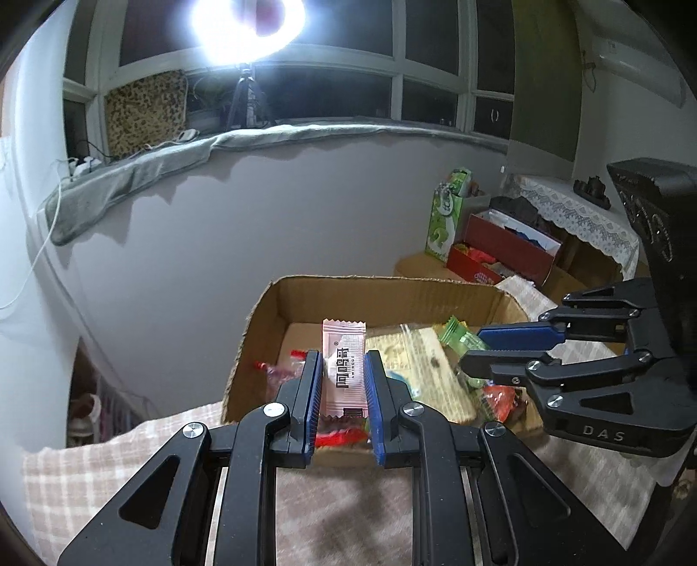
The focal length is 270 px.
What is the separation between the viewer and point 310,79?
1.02 metres

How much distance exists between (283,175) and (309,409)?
1.793ft

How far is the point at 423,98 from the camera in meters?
1.38

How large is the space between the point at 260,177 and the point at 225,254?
0.18 metres

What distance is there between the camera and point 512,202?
0.92 meters

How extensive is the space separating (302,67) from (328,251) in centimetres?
103.0

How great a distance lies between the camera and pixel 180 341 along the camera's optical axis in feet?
1.93

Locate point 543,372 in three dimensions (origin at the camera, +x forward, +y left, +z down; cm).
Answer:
(9.4, -9.2, 3.8)

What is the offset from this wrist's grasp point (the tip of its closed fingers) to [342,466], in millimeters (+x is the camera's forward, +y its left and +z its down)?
(41, 0, 98)

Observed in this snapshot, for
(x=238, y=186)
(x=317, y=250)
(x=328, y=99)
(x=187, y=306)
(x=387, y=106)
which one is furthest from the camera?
(x=387, y=106)

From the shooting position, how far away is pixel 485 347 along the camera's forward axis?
0.15 meters

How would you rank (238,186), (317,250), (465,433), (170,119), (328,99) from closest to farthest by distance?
(465,433), (238,186), (317,250), (170,119), (328,99)

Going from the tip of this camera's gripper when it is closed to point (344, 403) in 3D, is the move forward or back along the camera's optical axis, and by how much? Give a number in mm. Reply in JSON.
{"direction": "back", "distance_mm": 19}

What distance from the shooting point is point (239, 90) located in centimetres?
45.5

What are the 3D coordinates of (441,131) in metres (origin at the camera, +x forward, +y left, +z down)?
(0.702, -0.311, -0.499)

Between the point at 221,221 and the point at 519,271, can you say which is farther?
the point at 519,271

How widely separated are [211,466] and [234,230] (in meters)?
0.55

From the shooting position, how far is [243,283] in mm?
612

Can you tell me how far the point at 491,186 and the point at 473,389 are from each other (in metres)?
1.06

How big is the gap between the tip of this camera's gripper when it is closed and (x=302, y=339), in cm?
15.7

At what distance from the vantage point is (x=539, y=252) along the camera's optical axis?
61.2 cm

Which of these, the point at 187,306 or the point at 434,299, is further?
the point at 187,306

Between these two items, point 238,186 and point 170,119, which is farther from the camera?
point 170,119

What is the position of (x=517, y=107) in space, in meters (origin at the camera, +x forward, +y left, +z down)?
(0.705, -0.684, -0.716)

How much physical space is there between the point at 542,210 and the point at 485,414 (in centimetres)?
112.6

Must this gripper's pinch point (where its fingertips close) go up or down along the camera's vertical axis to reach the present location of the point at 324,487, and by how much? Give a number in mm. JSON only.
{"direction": "down", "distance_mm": 116}

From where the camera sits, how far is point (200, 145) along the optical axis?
40.3 centimetres
